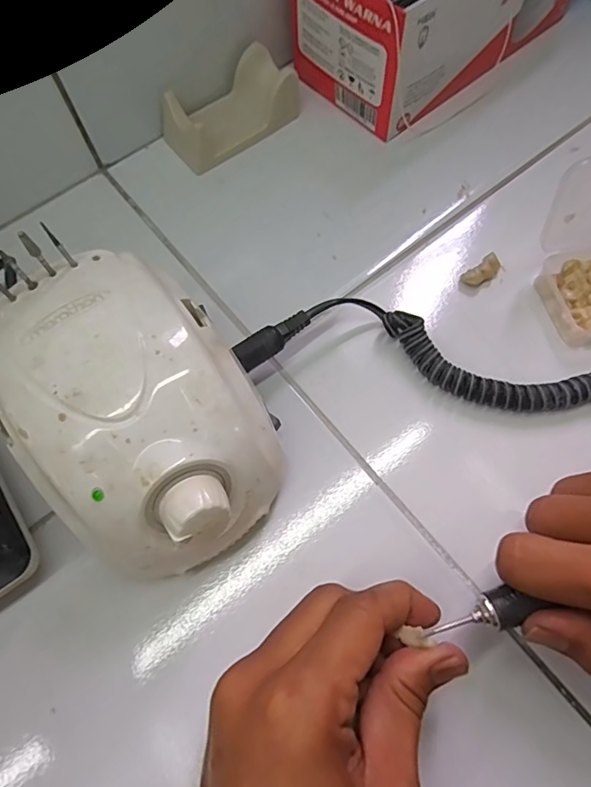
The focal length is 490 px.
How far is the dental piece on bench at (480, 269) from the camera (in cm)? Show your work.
Edges: (461, 285), (497, 257)
Real span ≈ 2.8 cm
Apparent span = √((497 - 461)² + (285 - 257)²) = 46 px
Depth = focal length × real span / apparent span = 490 × 2.8 / 46 = 29.8 cm
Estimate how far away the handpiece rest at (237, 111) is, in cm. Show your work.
Edges: (166, 143), (294, 70)
Real span ≈ 10.4 cm
Apparent span = √((294 - 166)² + (143 - 70)²) = 147 px
Depth = focal length × real span / apparent span = 490 × 10.4 / 147 = 34.7 cm
